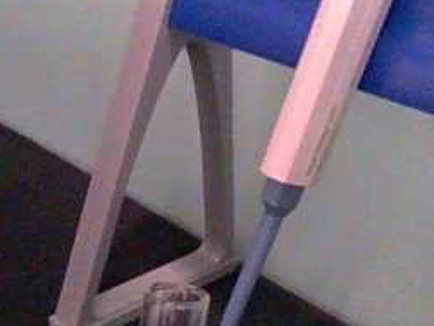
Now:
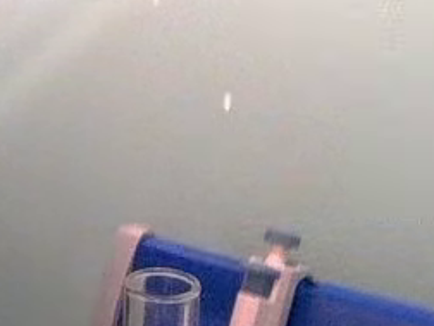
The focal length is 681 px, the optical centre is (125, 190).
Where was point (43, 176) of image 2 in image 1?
out of view
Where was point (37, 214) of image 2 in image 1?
out of view
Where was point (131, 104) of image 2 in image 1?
out of view
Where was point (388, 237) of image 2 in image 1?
out of view
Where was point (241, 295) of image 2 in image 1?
out of view
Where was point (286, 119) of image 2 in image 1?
out of view
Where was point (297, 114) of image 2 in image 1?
out of view
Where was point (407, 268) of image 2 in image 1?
out of view
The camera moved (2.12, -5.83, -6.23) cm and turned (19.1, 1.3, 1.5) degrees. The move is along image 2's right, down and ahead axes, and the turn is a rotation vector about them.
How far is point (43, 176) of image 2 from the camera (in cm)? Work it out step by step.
In image 1: out of view, so can't triangulate
Depth ≈ 70.1 cm
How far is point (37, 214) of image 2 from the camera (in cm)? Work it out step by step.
In image 1: out of view, so can't triangulate
Depth ≈ 71.5 cm
